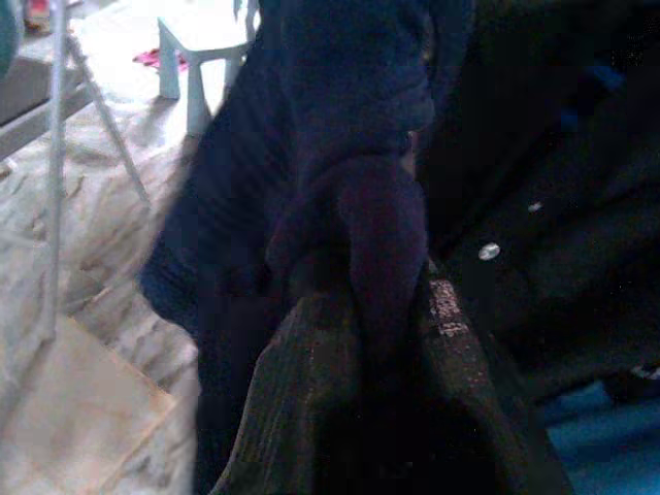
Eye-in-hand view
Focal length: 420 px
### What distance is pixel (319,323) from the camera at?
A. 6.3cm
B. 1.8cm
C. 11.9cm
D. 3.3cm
A

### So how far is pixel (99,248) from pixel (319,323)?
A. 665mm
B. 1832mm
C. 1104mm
C

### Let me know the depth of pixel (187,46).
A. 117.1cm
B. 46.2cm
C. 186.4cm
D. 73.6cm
A

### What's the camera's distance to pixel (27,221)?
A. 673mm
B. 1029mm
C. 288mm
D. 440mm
B

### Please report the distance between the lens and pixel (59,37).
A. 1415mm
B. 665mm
B

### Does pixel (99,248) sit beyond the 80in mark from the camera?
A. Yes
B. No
B

